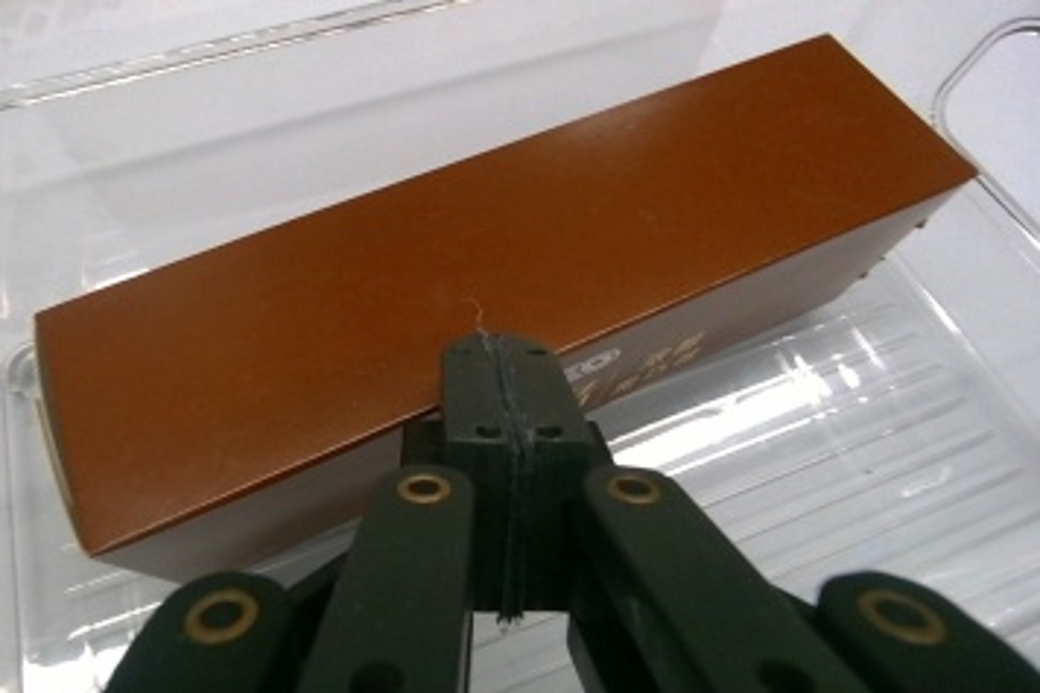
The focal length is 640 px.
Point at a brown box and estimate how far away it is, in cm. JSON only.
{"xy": [480, 279], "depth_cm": 11.3}
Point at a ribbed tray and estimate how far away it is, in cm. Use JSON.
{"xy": [831, 396], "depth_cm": 17.1}
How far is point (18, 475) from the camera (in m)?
0.162
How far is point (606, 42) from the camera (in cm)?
23.3
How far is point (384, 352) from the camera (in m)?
0.104
